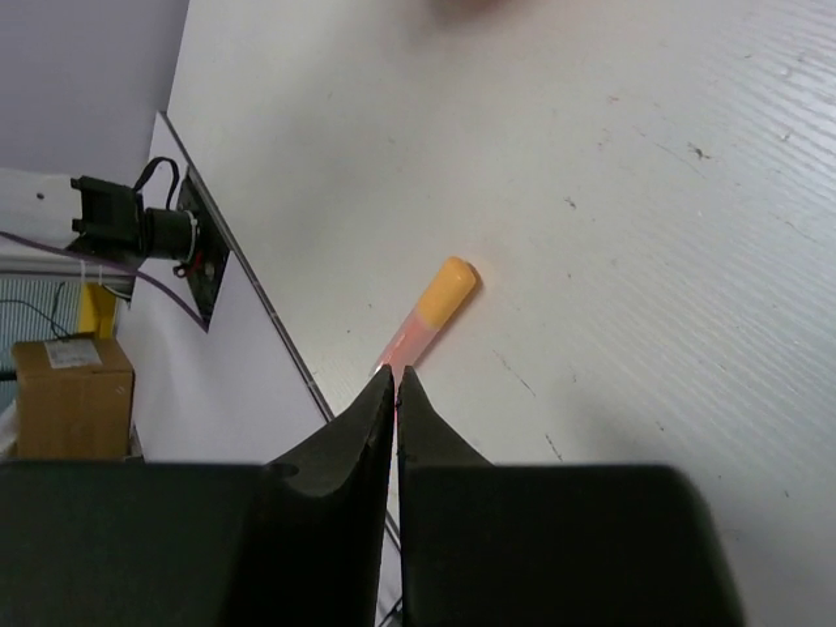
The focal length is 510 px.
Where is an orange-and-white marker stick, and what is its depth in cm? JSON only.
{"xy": [453, 281], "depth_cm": 29.8}
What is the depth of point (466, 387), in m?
0.313
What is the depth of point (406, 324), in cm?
33.1
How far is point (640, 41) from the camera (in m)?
0.233
